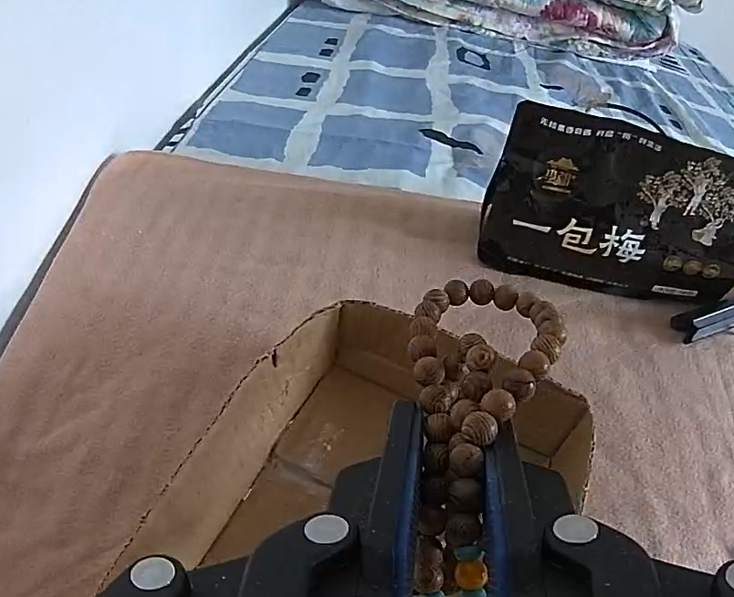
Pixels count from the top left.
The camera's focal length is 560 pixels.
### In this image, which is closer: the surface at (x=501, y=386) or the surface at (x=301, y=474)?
surface at (x=501, y=386)

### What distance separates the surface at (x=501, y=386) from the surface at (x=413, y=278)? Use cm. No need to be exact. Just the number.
32

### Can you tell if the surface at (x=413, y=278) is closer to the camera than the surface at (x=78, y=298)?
No.

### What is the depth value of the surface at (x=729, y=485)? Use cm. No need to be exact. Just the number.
32

